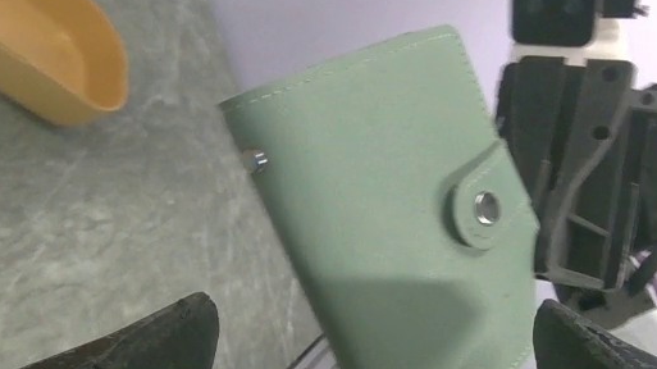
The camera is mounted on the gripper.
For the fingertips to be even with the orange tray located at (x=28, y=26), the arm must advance thirty centimetres.
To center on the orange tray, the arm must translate left.
